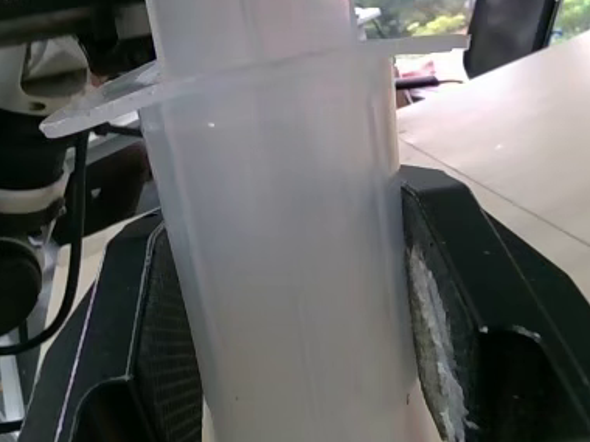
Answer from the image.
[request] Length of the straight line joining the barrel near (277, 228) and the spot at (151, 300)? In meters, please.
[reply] 0.018
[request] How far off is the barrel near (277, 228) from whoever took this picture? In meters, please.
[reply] 0.077
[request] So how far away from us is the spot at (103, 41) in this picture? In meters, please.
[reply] 0.126
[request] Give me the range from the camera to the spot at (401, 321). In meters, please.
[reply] 0.087
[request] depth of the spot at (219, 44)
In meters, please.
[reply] 0.071
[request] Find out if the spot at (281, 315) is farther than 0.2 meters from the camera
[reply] Nope.
